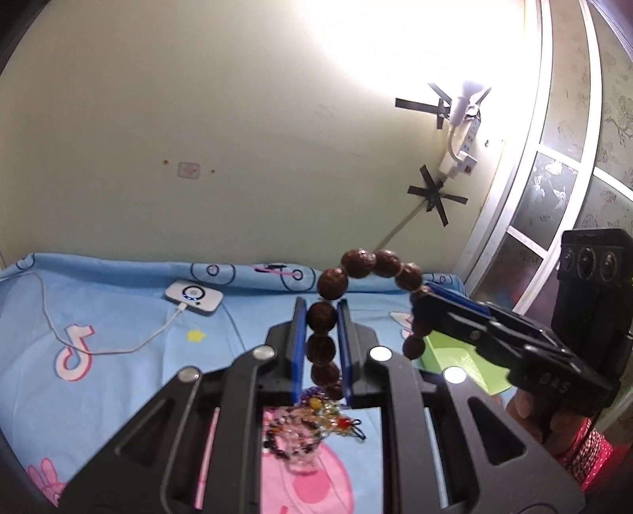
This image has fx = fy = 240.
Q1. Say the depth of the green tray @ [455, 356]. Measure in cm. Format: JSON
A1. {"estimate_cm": 40.5}

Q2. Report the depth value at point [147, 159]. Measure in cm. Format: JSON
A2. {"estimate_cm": 27.8}

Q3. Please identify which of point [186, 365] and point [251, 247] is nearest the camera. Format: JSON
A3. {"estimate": "point [186, 365]"}

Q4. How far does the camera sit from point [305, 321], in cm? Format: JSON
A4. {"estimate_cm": 9.7}

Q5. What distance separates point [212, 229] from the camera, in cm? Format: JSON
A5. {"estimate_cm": 38.0}

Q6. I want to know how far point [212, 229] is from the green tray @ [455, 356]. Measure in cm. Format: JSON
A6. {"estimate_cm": 51.8}

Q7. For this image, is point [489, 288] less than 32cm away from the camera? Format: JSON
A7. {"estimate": false}

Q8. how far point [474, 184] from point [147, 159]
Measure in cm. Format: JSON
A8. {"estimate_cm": 73.9}

